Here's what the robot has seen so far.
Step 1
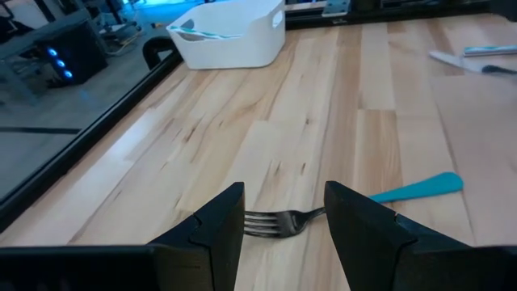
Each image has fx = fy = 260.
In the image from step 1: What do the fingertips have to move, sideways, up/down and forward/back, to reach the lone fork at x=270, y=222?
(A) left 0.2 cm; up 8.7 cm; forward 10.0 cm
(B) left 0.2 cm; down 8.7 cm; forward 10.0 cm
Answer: (B)
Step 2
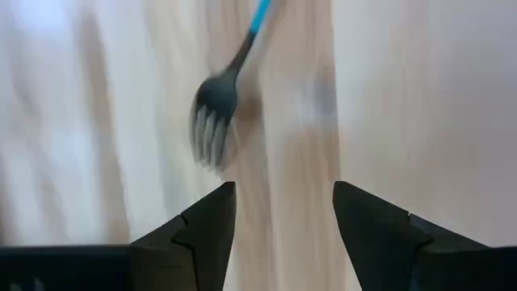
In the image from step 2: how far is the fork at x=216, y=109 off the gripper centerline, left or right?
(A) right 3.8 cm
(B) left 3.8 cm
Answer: (B)
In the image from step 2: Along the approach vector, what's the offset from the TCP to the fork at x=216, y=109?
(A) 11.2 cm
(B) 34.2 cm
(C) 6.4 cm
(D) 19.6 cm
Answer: (C)
